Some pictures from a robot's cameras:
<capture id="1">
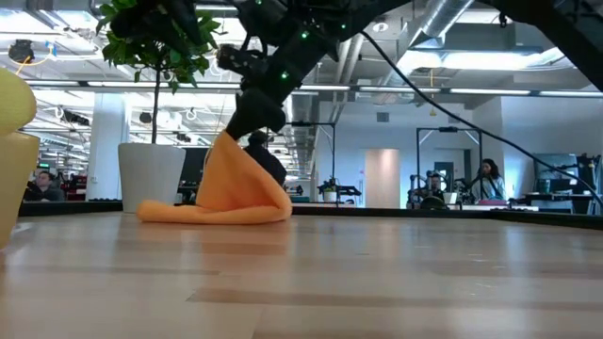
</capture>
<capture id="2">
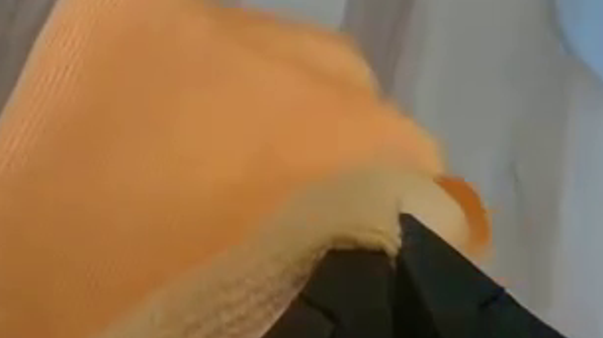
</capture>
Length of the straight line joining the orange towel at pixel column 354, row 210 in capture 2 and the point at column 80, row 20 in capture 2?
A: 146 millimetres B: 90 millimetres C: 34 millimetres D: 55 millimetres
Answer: A
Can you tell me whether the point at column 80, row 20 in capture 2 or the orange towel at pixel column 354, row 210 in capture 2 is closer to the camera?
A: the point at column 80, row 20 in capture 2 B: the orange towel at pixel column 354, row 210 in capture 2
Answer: B
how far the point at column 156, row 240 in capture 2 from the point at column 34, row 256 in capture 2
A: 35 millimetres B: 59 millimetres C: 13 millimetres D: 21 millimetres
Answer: A
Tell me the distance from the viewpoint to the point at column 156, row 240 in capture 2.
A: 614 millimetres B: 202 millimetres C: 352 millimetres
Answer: B
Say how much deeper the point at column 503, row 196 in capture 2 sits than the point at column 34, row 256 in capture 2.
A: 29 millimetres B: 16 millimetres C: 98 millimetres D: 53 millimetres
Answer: C
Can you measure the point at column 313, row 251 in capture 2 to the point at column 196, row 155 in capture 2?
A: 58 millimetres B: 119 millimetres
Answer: B
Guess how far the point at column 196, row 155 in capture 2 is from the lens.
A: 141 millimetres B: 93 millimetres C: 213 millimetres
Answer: C
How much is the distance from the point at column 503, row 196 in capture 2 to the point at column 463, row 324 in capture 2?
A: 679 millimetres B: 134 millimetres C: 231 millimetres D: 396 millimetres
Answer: C
